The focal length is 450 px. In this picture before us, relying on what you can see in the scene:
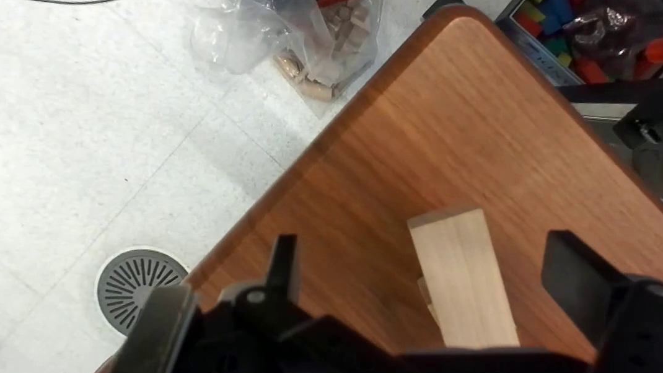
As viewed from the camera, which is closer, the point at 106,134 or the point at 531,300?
the point at 531,300

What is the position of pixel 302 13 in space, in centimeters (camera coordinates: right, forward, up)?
(-5.1, 83.0, 31.2)

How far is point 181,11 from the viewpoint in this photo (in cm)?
99.4

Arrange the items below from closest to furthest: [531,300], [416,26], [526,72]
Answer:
[526,72]
[531,300]
[416,26]

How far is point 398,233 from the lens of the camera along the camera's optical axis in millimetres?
231

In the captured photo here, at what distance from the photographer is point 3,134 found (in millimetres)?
1050

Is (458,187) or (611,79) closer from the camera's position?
(458,187)

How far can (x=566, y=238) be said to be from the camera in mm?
147

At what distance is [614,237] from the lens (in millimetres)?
228

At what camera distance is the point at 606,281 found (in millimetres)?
124

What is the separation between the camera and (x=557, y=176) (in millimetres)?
223

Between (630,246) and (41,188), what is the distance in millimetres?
1177

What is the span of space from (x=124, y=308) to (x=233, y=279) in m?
1.033

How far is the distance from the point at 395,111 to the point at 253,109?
0.844 meters

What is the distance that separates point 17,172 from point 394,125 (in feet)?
3.703

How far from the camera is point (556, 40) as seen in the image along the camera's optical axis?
2.937ft

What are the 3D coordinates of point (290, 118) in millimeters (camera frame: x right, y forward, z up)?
(-90, 1025, 152)

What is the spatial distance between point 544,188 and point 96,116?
1.042 m

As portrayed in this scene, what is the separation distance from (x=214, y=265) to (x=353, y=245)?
0.073 meters

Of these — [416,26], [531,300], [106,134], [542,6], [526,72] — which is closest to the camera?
[526,72]

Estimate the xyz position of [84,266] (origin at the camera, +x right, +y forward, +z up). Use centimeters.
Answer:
(-59.2, 110.8, -19.3)

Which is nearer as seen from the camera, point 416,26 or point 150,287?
point 416,26

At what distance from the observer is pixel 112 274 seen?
1110 millimetres
